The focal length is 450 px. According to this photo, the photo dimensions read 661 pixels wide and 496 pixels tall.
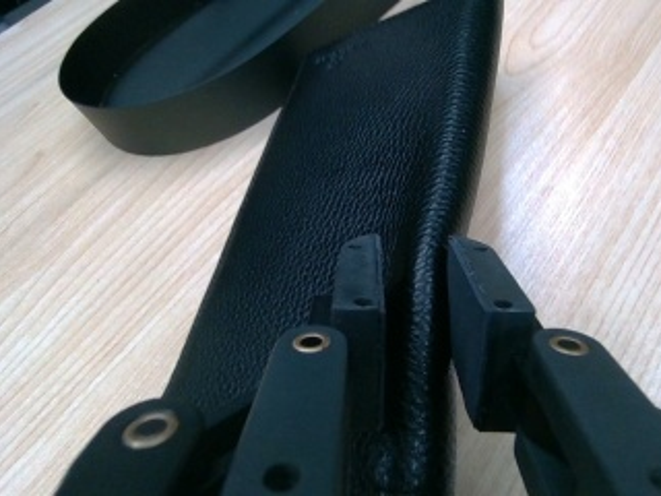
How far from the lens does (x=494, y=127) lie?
0.177 metres

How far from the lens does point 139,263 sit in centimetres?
19.7

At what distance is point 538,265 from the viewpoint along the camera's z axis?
0.452 ft

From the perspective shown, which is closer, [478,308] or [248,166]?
[478,308]

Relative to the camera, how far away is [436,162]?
0.123 m

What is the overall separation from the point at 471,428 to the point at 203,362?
0.072 m

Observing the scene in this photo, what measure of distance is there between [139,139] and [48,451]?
0.143 metres

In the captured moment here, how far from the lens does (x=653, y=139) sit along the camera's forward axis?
149 mm

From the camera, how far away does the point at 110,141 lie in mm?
254

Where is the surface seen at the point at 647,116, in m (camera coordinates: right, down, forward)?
(0.118, -0.049, 0.156)

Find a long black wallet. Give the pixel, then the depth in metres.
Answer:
[366, 156], 0.150 metres

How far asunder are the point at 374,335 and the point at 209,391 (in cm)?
5.3

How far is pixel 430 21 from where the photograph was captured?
177 mm

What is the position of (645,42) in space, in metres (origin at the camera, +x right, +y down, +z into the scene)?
(0.133, -0.087, 0.177)

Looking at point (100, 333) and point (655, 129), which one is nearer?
point (655, 129)

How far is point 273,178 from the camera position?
170mm

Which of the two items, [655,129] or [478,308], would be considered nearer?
[478,308]

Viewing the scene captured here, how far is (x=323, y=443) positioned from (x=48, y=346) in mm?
174
